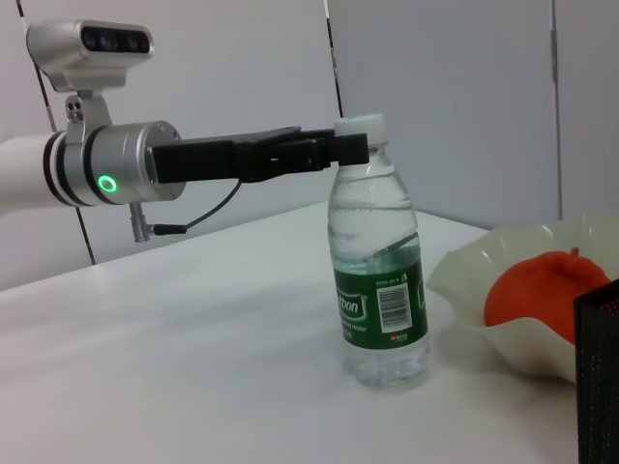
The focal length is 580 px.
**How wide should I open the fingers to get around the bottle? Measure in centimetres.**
5.6 cm

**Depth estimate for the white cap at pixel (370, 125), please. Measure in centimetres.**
34.7 cm

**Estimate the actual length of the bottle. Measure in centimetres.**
17.5 cm

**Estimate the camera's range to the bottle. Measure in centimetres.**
35.5 cm

